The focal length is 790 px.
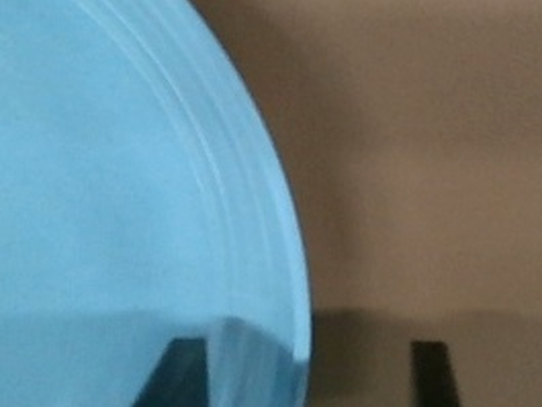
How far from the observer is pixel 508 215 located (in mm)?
162

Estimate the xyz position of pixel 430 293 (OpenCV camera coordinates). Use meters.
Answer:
(0.034, 0.019, 0.170)

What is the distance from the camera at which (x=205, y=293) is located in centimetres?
16.8

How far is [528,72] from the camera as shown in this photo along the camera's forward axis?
0.152 m

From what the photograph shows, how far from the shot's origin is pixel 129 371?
17.8 cm

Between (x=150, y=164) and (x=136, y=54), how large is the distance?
0.023 m

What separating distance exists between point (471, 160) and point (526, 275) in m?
0.028

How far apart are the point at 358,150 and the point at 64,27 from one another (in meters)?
0.062

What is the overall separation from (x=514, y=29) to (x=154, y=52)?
2.76 inches

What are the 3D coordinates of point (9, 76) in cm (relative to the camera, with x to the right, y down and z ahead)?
(-5.1, -2.5, 16.1)

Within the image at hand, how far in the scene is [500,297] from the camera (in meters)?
0.168

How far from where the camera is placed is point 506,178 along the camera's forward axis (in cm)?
16.0

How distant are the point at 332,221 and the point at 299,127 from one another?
21 mm

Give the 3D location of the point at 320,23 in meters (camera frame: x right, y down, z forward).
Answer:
(0.010, -0.036, 0.153)

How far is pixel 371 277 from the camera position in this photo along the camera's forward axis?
17.0cm

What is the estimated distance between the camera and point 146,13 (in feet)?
0.478

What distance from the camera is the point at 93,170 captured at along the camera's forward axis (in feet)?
0.542

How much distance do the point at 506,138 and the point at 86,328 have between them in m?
0.096
